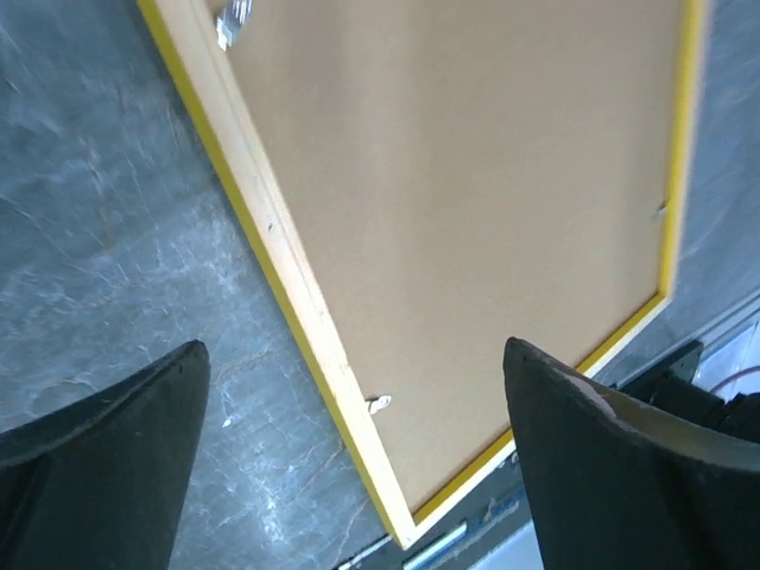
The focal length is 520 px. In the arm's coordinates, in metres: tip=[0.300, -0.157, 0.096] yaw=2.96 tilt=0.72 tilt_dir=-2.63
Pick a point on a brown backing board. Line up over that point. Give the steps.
Brown backing board: at (456, 124)
Spot straight below the gripper: (231, 249)
Error right in the image ≈ 0.129 m
Error up in the image ≈ 0.042 m
Image right, in the arm's axes = (cos(yaw), sin(yaw)) = (cos(2.96), sin(2.96)) = (-0.984, 0.181)
Image up, in the arm's axes = (-sin(yaw), cos(yaw)) = (-0.181, -0.984)
Move = error right · image right + error up · image up = 0.129 · (-0.984, 0.181) + 0.042 · (-0.181, -0.984) = (-0.135, -0.018) m
New position = tip + move = (0.300, -0.157) + (-0.135, -0.018) = (0.165, -0.175) m
Distance to move = √((-0.135)² + (-0.018)²) = 0.136 m
Lined up already (within 0.02 m)? 0.136 ≥ 0.02, so no
